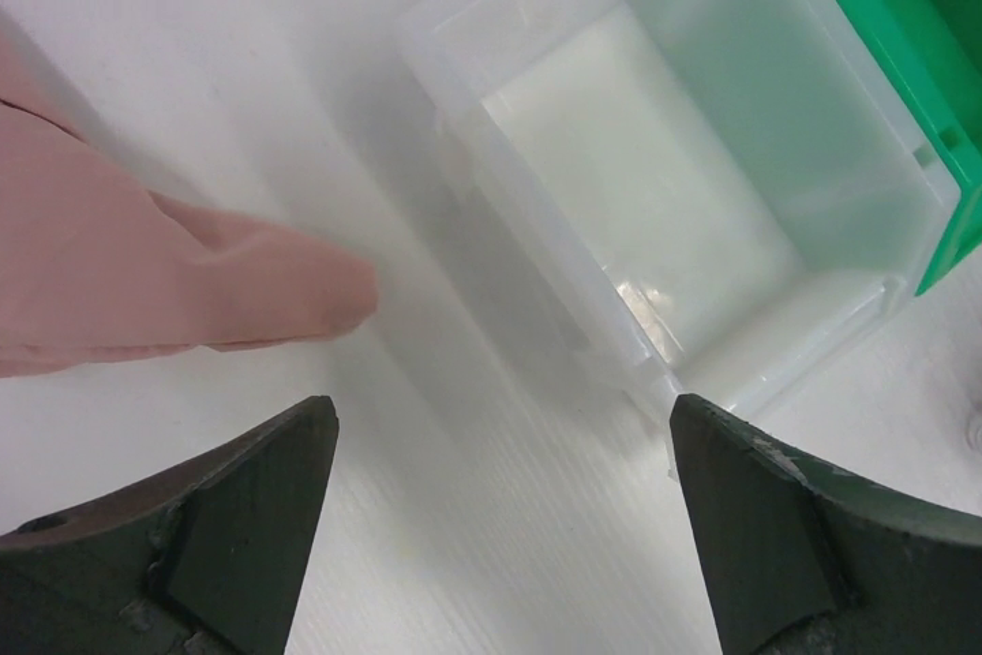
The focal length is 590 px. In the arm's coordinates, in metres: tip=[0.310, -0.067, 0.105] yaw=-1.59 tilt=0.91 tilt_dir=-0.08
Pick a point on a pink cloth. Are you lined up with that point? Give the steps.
Pink cloth: pixel (85, 259)
Going straight down, the gripper lands at: (487, 380)
Error right in the image: about -0.128 m
Error up in the image: about 0.042 m
Image right, in the arm's axes = (cos(yaw), sin(yaw)) = (cos(-1.59), sin(-1.59)) = (-0.019, -1.000)
Image up, in the arm's axes = (-sin(yaw), cos(yaw)) = (1.000, -0.019)
Move = error right * image right + error up * image up = -0.128 * (-0.019, -1.000) + 0.042 * (1.000, -0.019) = (0.044, 0.127) m
New position = tip + move = (0.310, -0.067) + (0.044, 0.127) = (0.354, 0.060) m
Length of the move = sqrt(0.044^2 + 0.127^2) = 0.134 m
Lined up (within 0.02 m)? 0.134 >= 0.02, so no
